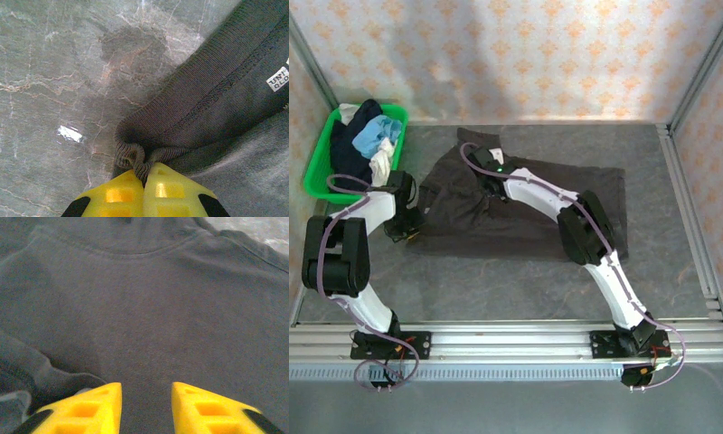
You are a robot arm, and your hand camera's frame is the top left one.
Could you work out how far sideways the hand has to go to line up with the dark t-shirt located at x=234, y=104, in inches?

Something like 1.7 in right.

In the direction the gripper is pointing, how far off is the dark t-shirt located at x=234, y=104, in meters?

Estimated 0.009 m.

